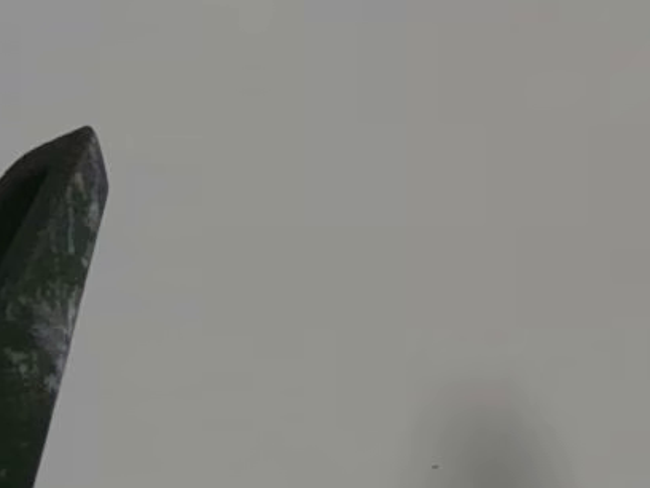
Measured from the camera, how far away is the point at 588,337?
0.21 m

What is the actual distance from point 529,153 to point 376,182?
3.8 cm

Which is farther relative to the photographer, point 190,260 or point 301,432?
point 190,260

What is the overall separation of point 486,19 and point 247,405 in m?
0.14

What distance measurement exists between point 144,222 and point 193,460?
0.07 metres

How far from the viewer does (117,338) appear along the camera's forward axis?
22.0 cm

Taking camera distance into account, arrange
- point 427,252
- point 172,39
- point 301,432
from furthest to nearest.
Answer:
point 172,39, point 427,252, point 301,432

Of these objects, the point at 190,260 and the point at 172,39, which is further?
the point at 172,39

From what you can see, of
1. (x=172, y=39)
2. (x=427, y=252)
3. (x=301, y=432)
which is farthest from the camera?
(x=172, y=39)

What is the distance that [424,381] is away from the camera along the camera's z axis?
8.09 inches

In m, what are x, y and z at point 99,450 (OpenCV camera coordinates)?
(-0.042, 0.039, 0.201)

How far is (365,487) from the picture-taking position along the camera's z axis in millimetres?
191

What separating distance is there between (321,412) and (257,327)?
0.03 metres

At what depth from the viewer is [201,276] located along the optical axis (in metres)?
0.23

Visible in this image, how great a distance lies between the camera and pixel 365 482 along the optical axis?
192mm

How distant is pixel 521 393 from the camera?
0.20 metres

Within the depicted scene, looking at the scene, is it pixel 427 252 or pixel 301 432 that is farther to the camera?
pixel 427 252

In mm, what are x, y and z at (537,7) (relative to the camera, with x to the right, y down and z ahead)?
(61, -68, 287)

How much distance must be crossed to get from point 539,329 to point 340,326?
1.63 inches

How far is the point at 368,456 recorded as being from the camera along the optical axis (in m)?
0.20

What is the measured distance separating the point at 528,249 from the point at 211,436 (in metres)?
0.08

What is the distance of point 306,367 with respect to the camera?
0.690 feet

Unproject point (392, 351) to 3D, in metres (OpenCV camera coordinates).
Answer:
(0.014, 0.022, 0.211)
